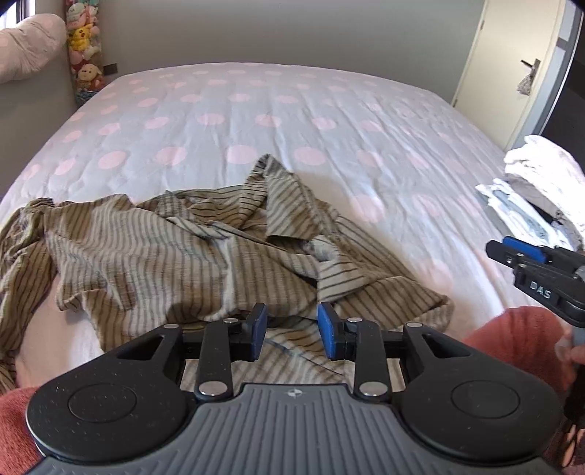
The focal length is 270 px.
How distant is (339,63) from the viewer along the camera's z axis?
5.275 feet

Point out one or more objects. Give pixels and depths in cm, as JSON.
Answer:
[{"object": "bed", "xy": [256, 109], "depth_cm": 65.9}, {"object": "striped shirt", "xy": [175, 252], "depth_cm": 32.3}]

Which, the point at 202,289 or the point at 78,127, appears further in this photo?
the point at 78,127

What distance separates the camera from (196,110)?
61.6 centimetres

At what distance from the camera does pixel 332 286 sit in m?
0.315

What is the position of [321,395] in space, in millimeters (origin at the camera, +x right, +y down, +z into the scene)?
(7, 38, 61)

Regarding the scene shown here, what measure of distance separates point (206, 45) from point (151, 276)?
1.792 metres

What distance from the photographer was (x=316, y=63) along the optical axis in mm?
1599

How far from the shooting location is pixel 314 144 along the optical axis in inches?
22.96

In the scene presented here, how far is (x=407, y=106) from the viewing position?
2.916 feet

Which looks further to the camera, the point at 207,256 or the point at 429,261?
the point at 429,261

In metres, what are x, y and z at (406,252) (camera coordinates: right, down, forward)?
(0.175, 0.014, 0.408)

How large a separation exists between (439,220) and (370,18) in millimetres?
1764

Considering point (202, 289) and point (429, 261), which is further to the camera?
point (429, 261)

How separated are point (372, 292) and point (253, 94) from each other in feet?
2.214

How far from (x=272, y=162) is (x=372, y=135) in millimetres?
343

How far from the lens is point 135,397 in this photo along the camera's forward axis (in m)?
0.053

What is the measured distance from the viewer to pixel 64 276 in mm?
269
